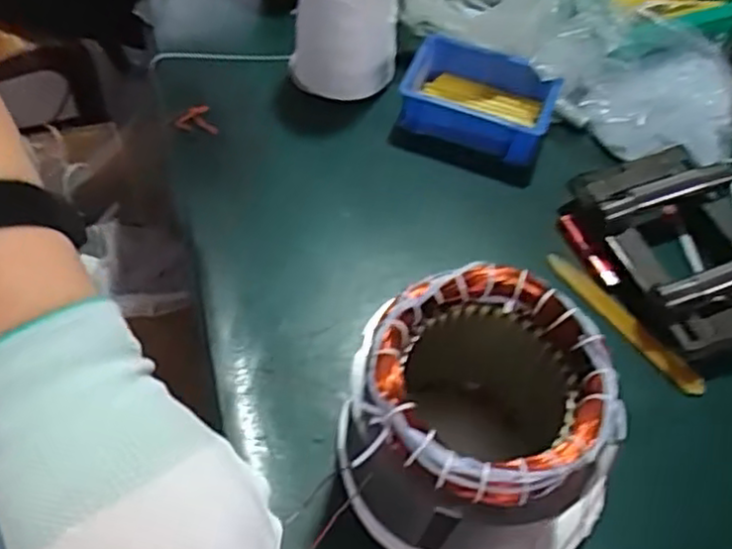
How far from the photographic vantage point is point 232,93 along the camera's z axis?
28.70 inches

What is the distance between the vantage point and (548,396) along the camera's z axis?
0.53 meters

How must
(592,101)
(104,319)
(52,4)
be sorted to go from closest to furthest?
(104,319), (592,101), (52,4)

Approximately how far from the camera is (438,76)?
0.72 metres

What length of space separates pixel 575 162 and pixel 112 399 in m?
0.57

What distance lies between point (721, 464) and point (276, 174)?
0.46 meters

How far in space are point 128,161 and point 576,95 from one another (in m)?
0.69

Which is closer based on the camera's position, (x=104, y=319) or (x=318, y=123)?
(x=104, y=319)

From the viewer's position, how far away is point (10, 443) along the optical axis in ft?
0.74

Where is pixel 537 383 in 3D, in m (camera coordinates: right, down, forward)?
(0.126, 0.080, 0.525)

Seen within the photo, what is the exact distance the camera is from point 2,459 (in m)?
0.22

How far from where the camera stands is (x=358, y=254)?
64.9cm

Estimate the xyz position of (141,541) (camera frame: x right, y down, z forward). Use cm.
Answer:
(-6.6, 7.8, 20.4)

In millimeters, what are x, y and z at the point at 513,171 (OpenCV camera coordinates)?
(142, -99, 687)

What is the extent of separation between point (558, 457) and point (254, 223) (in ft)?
1.26

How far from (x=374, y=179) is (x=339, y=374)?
0.21 m

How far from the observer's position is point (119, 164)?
1.10m

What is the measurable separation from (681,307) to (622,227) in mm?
88

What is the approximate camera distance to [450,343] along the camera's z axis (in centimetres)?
52.5

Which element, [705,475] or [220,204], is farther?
[220,204]

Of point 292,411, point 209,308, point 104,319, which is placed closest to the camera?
point 104,319

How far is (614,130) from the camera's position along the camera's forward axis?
70.8cm

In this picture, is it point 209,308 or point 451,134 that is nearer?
point 209,308
